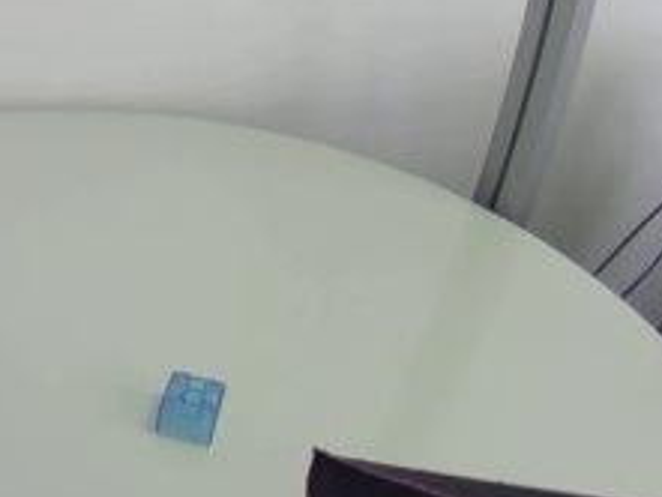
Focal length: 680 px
400 mm — is the spot at pixel (256, 124) closer than that to the camera? Answer in JSON.

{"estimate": false}

600 mm — is the spot at pixel (298, 408) closer than that to the camera? Answer in JSON.

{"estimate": true}

1000 mm — is the spot at pixel (333, 187) closer than that to the camera? Answer in JSON.

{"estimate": true}

200 mm — is the spot at pixel (220, 255) closer than that to the camera? Answer in JSON.

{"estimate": false}

200 mm — is the spot at pixel (154, 342) closer than that to the camera? Answer in JSON.

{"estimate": false}

200 mm — is the spot at pixel (169, 360) closer than that to the camera? Answer in JSON.

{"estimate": false}

From the camera, how far is the spot at pixel (378, 232)? Measure in mm. Answer in JSON.

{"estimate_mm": 616}

How far off is the spot at pixel (378, 232) from the spot at pixel (220, 255)? Measure in mm. Answer in JSON.

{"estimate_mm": 161}

